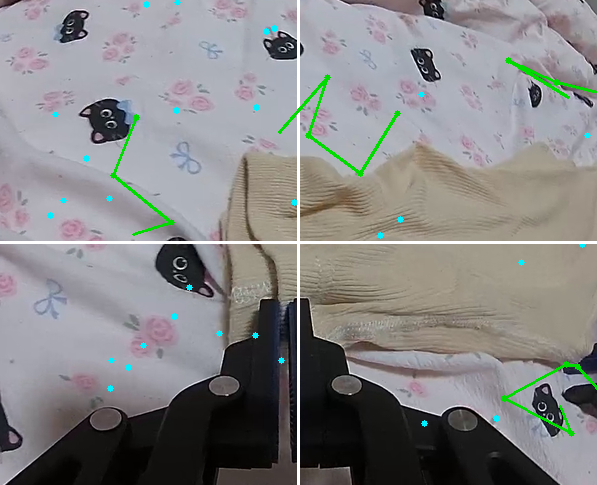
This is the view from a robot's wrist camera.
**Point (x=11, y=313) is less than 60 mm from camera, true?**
No.

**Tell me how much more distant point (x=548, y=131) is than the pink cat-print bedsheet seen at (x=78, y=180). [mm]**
178 mm.

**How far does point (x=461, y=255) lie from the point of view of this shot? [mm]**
191 mm.

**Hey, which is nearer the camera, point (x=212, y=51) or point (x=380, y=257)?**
Point (x=380, y=257).

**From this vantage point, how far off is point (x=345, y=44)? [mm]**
263 mm.

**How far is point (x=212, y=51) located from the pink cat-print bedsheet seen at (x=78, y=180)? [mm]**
141 mm.

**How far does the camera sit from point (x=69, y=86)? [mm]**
198 mm.

